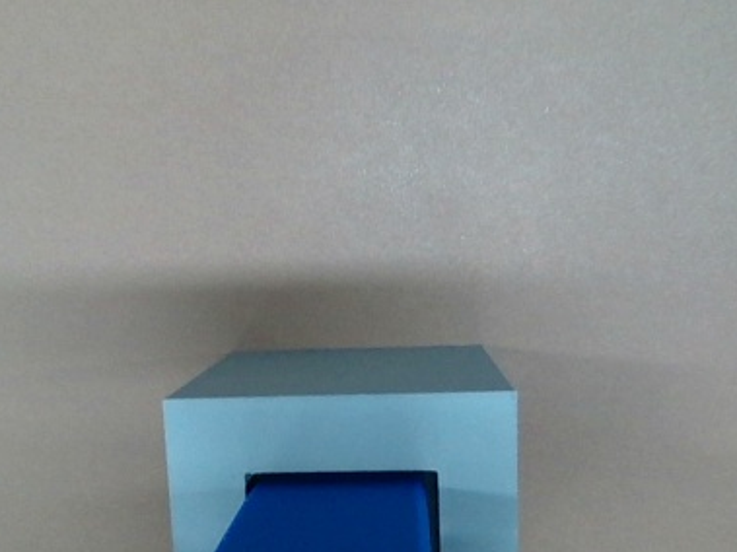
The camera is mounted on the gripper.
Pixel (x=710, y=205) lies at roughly 25.9 cm from the camera.
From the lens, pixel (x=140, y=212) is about 26.5 cm away.
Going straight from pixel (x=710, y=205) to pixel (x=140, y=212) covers 19.7 cm.
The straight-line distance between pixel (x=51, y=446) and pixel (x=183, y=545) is 10.5 cm.
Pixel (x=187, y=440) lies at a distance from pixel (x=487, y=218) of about 12.8 cm.
